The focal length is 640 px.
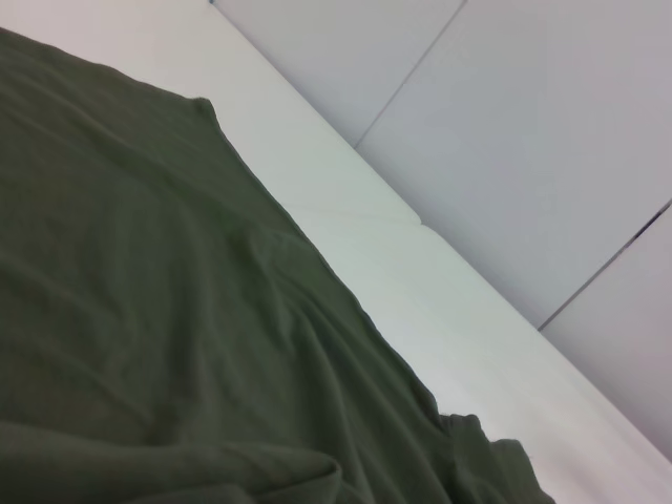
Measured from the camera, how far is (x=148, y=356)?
32.5 centimetres

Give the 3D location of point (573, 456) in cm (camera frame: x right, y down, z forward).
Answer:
(22.1, 18.0, 58.3)

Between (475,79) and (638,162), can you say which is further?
(475,79)

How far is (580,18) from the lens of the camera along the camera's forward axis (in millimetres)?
838

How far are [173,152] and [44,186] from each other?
0.163 meters

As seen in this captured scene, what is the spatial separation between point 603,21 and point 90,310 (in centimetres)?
75.8

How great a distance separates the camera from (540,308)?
0.861 meters

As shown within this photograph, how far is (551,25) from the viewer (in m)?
0.856

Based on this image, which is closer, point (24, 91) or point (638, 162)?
point (24, 91)

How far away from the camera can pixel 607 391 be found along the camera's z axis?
81.7cm

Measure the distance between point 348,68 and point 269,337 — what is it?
70.4cm

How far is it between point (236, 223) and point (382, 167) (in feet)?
1.708

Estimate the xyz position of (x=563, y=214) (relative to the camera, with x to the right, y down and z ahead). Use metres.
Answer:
(0.308, -0.055, 0.847)

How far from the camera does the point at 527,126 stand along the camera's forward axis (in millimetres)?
873

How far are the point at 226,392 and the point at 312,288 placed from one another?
169mm

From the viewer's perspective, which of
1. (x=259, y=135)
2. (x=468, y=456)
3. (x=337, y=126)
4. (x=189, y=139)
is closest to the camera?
(x=468, y=456)

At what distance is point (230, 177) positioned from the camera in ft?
1.883

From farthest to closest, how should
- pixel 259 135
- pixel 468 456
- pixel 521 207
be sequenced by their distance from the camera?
1. pixel 521 207
2. pixel 259 135
3. pixel 468 456

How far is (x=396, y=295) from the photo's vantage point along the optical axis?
24.24 inches

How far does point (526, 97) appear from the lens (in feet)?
2.868

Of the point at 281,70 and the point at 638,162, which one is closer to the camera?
the point at 638,162

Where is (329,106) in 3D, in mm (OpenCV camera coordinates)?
(0, -243, 1034)

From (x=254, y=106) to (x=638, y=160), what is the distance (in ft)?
1.588
